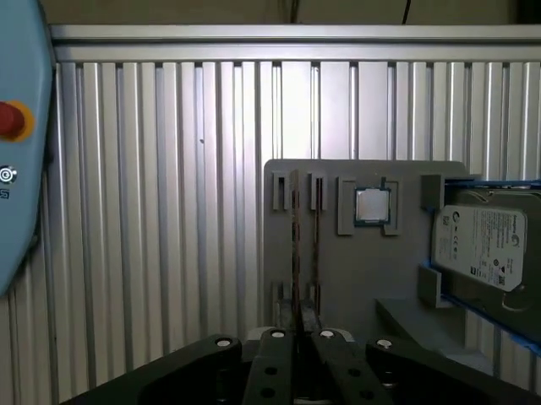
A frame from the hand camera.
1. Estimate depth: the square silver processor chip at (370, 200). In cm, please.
33 centimeters, roughly.
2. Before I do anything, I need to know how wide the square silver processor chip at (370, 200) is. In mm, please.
It measures about 33 millimeters.
